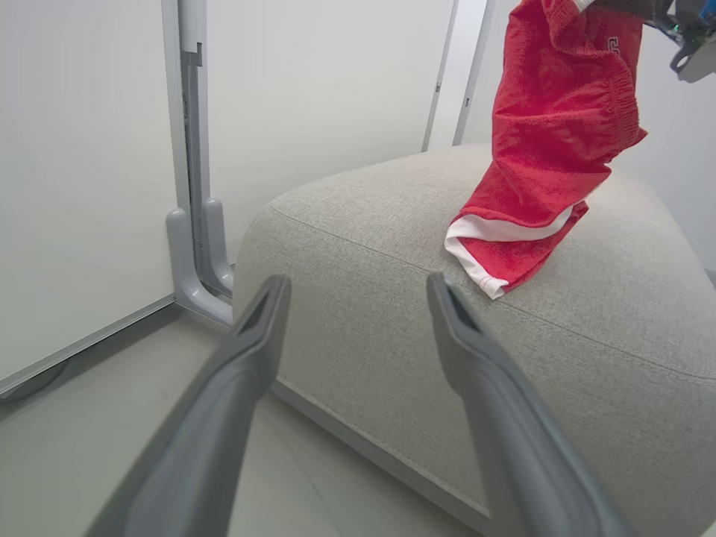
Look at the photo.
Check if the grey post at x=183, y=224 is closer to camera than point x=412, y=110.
Yes
